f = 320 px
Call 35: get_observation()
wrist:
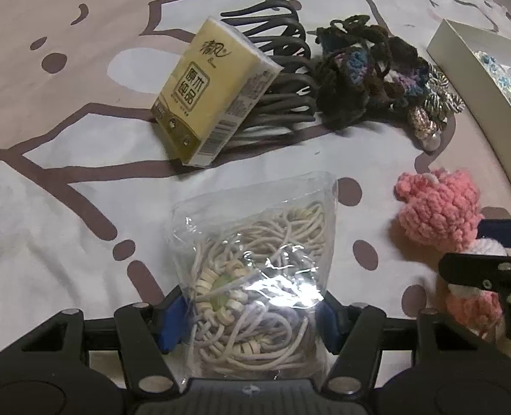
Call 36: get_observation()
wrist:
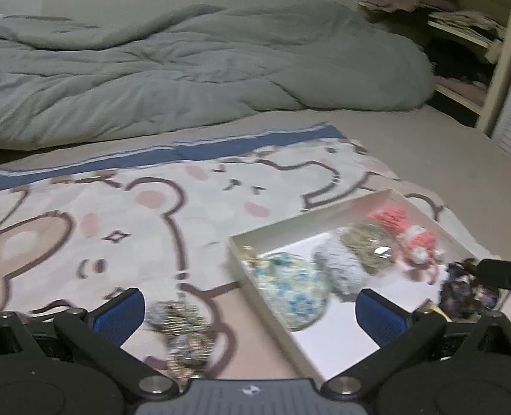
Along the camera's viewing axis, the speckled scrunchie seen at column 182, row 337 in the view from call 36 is 28 centimeters out.
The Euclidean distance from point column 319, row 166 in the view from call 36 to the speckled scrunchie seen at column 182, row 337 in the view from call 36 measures 45 centimeters.
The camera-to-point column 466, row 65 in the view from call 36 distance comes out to 111 centimeters.
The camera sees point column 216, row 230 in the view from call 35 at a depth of 14 centimeters.
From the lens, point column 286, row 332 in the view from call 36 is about 29 centimeters away.
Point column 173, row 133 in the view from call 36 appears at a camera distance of 71 centimeters.
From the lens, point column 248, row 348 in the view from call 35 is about 12 centimeters away.
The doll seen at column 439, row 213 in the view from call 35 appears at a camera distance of 16 centimeters.
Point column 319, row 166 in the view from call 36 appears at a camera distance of 63 centimeters.
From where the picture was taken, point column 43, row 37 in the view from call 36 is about 67 centimeters away.
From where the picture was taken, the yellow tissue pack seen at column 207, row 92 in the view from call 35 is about 16 centimeters away.
